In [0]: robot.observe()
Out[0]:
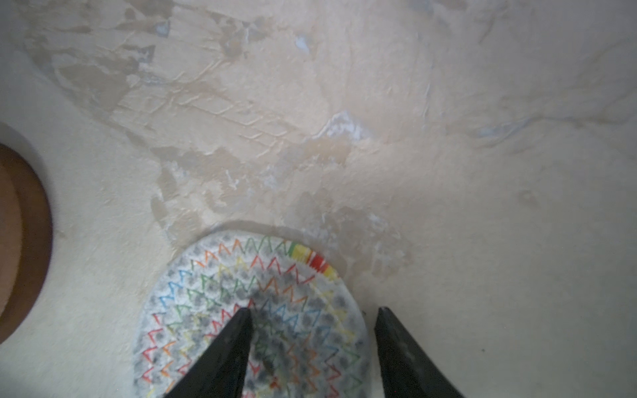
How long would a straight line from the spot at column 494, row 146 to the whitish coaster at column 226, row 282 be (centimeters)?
13.5
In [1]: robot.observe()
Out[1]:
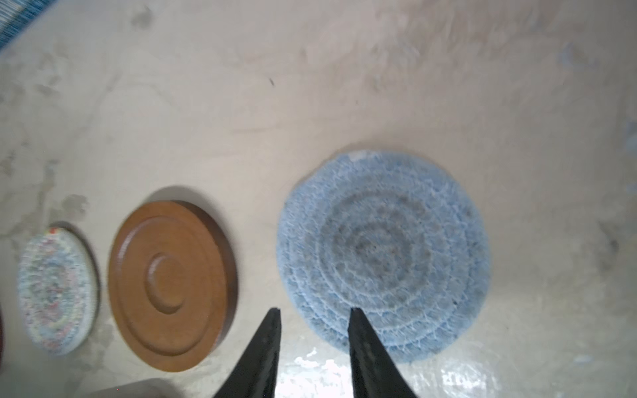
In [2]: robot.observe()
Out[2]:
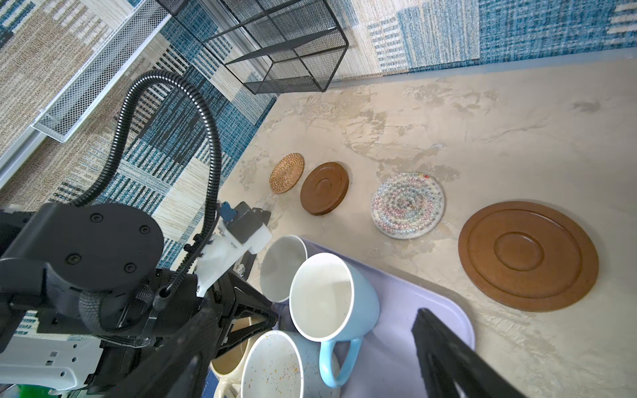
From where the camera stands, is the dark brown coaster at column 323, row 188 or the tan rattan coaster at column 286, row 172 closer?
dark brown coaster
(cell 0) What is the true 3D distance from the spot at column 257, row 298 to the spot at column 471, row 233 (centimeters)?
9.9
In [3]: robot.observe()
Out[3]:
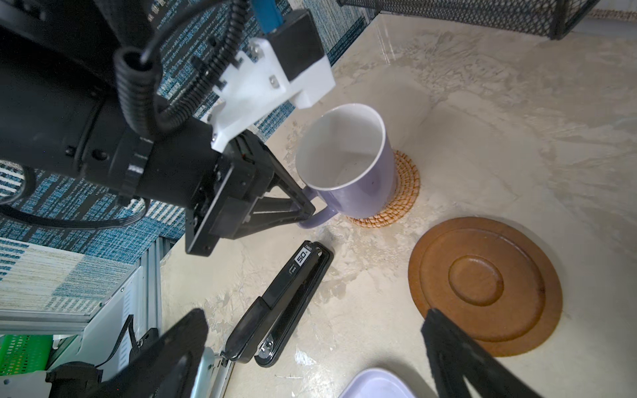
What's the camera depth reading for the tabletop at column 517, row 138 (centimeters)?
23.4
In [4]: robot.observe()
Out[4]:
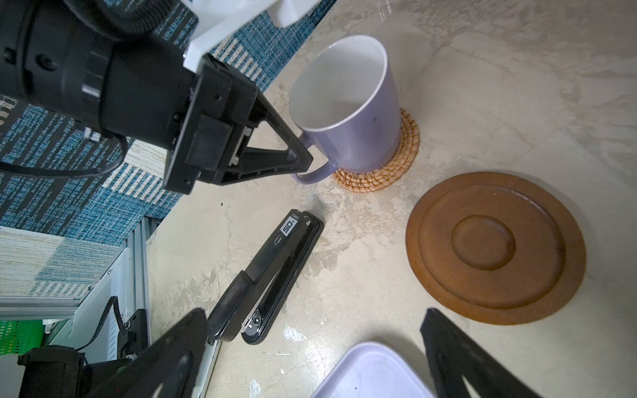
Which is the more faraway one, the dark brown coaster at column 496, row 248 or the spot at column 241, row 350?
spot at column 241, row 350
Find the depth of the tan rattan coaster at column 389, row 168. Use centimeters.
24.0
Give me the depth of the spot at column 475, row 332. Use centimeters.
16.6
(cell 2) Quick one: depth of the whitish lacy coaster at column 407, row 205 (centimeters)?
33.6
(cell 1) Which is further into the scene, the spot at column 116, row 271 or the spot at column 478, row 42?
spot at column 116, row 271
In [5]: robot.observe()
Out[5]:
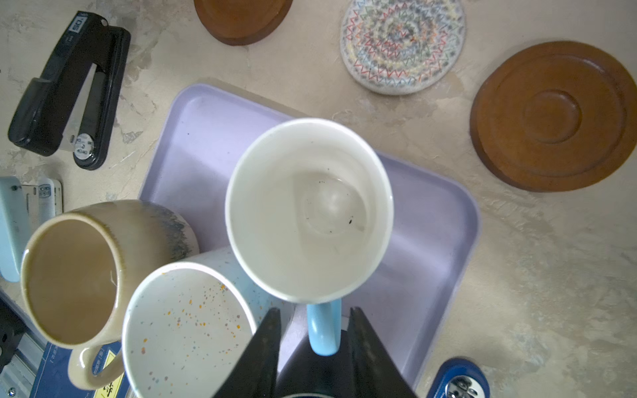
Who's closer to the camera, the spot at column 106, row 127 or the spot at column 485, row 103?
spot at column 485, row 103
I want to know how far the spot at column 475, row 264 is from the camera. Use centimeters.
18.8
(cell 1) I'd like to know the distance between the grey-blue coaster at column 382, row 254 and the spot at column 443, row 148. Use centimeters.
6.0
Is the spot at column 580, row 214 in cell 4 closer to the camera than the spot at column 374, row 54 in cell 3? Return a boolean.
True
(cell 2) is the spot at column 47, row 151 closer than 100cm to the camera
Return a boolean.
True
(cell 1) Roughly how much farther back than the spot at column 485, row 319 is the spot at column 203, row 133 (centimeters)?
5.1
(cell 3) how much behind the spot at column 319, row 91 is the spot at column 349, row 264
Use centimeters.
12.4
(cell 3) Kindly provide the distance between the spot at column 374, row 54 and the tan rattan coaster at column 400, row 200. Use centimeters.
28.8
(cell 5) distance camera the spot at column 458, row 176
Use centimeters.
19.4
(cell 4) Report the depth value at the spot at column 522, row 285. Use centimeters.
15.4
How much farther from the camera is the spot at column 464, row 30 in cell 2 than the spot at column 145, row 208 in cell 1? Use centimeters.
21.8
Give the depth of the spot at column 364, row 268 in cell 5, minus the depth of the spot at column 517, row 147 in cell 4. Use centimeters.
-8.6
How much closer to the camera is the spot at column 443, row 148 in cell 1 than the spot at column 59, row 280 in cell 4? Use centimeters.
41.3
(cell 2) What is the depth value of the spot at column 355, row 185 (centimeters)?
41.8
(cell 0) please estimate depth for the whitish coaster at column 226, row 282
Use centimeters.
10.0
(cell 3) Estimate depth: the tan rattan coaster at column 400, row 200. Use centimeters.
26.9
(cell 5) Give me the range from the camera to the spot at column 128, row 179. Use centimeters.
25.6
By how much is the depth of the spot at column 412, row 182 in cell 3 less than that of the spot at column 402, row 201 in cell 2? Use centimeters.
7.4
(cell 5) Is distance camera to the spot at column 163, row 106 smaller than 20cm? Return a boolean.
False
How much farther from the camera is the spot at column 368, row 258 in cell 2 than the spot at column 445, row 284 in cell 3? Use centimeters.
13.2
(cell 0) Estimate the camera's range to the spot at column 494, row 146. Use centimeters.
10.3
